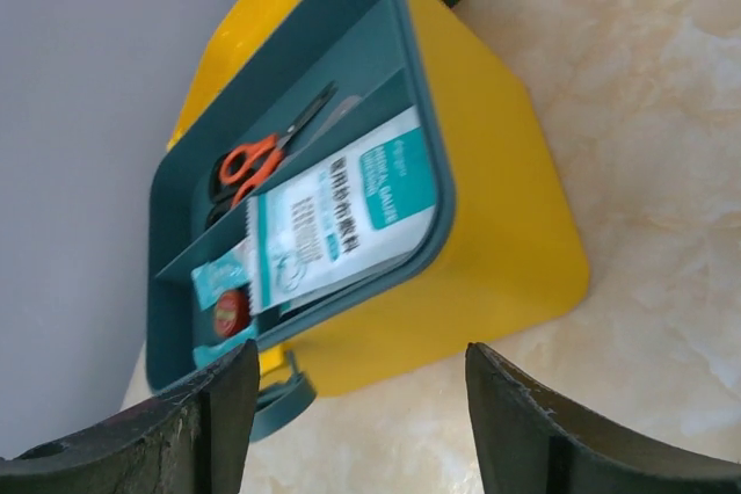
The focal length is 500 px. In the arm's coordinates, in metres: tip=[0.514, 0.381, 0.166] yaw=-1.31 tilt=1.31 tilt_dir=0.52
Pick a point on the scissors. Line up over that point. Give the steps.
Scissors: at (253, 159)
Spot straight below the gripper: (561, 392)
Gap right in the image ≈ -0.109 m
Gap up in the image ≈ 0.125 m
Image right, in the arm's axes = (cos(yaw), sin(yaw)) = (cos(-1.31), sin(-1.31)) = (0.258, -0.966)
Image up, in the arm's axes = (-sin(yaw), cos(yaw)) = (0.966, 0.258)
Move = gap right × image right + gap up × image up = -0.109 × (0.258, -0.966) + 0.125 × (0.966, 0.258) = (0.093, 0.138) m
Target = tip + move = (0.514, 0.381) + (0.093, 0.138) = (0.607, 0.519) m
Length of the move = √(0.093² + 0.138²) = 0.166 m
Lined up before moving (within 0.02 m)? 0.166 ≥ 0.02, so no
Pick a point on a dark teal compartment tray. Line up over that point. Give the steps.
Dark teal compartment tray: at (342, 41)
Spot straight below the gripper: (561, 392)
Gap right in the image ≈ -0.038 m
Gap up in the image ≈ 0.162 m
Image right, in the arm's axes = (cos(yaw), sin(yaw)) = (cos(-1.31), sin(-1.31)) = (0.258, -0.966)
Image up, in the arm's axes = (-sin(yaw), cos(yaw)) = (0.966, 0.258)
Move = gap right × image right + gap up × image up = -0.038 × (0.258, -0.966) + 0.162 × (0.966, 0.258) = (0.147, 0.079) m
Target = tip + move = (0.514, 0.381) + (0.147, 0.079) = (0.661, 0.460) m
Length of the move = √(0.147² + 0.079²) = 0.167 m
Lined up before moving (within 0.02 m)? 0.167 ≥ 0.02, so no
